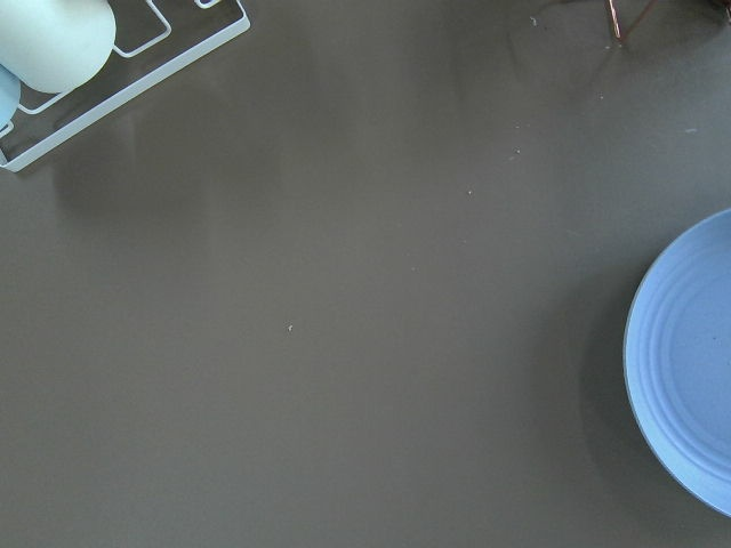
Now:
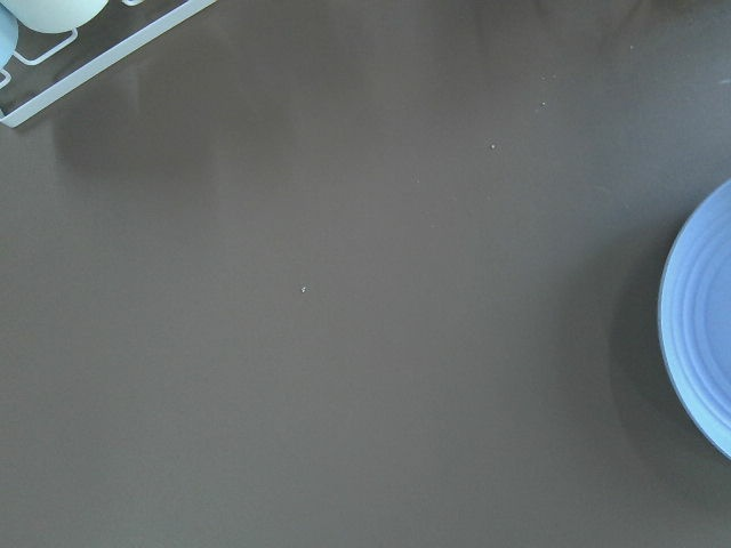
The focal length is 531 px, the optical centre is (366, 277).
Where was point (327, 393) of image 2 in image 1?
[311, 427]
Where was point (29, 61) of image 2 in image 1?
[31, 110]
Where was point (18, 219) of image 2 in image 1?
[20, 259]
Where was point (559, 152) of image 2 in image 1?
[532, 197]
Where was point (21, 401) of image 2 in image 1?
[20, 432]
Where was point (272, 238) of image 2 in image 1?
[260, 278]
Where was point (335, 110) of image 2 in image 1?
[320, 156]
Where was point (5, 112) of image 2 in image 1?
[8, 158]
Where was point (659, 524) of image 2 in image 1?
out of view
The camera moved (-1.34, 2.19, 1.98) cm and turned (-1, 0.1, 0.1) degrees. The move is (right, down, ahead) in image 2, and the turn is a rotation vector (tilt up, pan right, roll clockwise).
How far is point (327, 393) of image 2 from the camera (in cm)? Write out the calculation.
Match in image 1: (311, 427)
Lens distortion: small
Corrected for the turn = (311, 427) rotated by (1, -0.1, -0.1) degrees = (311, 417)
Parallax in y = 417 − 393 = 24 px
Pixels from centre = 417 − 277 = 140 px
Depth = (focal length × move down − pixels from centre × move ahead) ÷ parallax = (531 × 2.19 − 140 × 1.98) ÷ 24 = (1162.89 − 277.2) ÷ 24 = 885.69 ÷ 24 = 36.9 cm
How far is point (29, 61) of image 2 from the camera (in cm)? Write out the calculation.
Match in image 1: (31, 110)
Lens distortion: small
Corrected for the turn = (31, 110) rotated by (1, -0.1, -0.1) degrees = (27, 100)
Parallax in y = 100 − 61 = 39 px
Pixels from centre = 100 − 277 = -177 px
Depth = (focal length × move down − pixels from centre × move ahead) ÷ parallax = (531 × 2.19 − (-177) × 1.98) ÷ 39 = (1162.89 − (-350.46)) ÷ 39 = 1513.35 ÷ 39 = 38.8 cm
